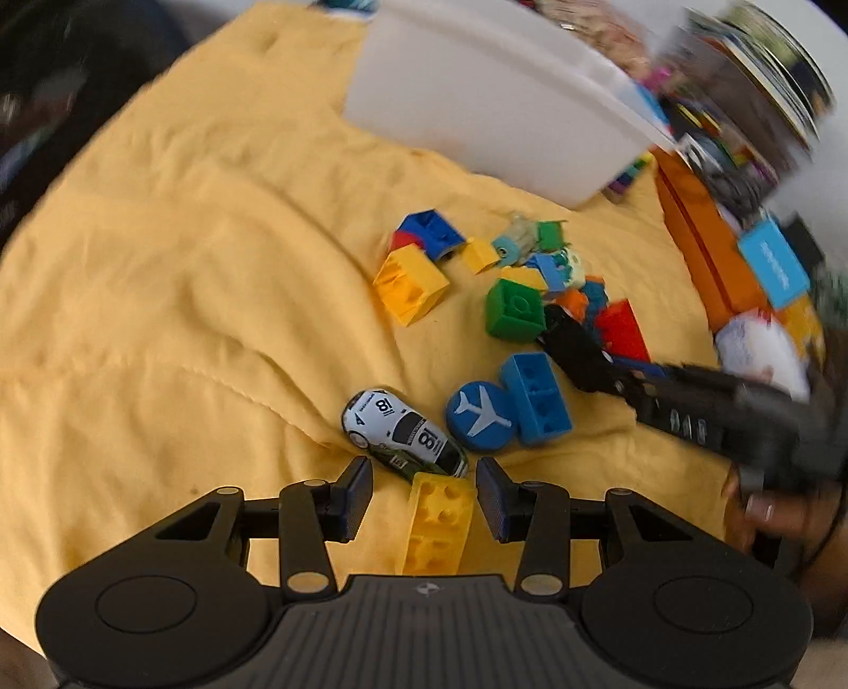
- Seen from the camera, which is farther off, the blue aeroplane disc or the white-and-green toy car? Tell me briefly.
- The blue aeroplane disc, I'd say.
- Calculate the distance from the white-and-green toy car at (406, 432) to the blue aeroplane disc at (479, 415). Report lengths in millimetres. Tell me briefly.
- Roughly 48 millimeters in a straight line.
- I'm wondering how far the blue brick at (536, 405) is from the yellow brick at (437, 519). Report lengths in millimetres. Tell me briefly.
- approx 90 millimeters
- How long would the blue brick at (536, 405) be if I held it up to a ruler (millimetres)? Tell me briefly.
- Estimated 51 millimeters.
